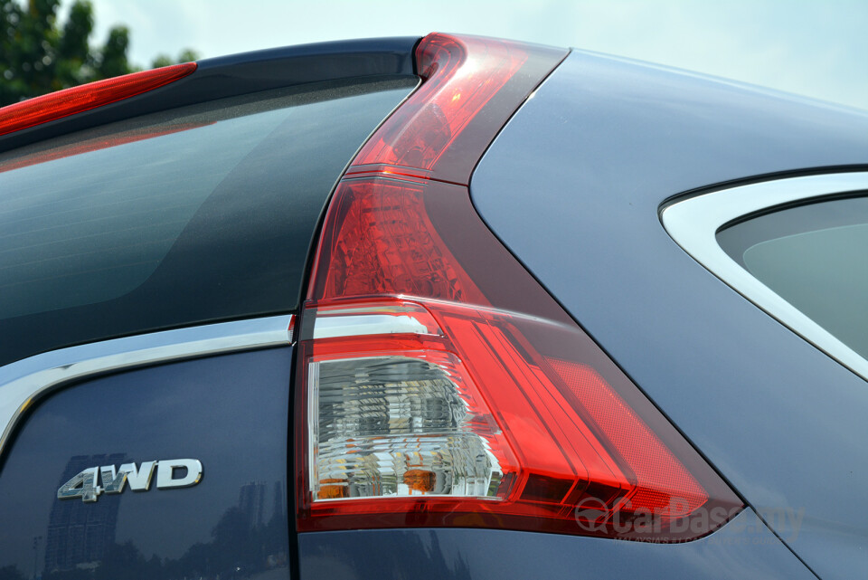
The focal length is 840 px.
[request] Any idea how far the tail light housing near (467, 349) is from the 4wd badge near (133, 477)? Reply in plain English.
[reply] The tail light housing near (467, 349) and the 4wd badge near (133, 477) are 342 mm apart.
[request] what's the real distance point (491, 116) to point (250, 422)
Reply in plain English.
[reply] The 3D distance between point (491, 116) and point (250, 422) comes to 490 mm.
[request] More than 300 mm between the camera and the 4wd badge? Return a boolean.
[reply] true
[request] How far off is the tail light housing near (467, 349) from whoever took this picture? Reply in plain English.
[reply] Judging by eye, the tail light housing near (467, 349) is 828 mm from the camera.
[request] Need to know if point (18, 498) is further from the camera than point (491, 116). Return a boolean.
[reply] false
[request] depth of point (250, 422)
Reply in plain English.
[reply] From the lens, point (250, 422) is about 816 mm away.
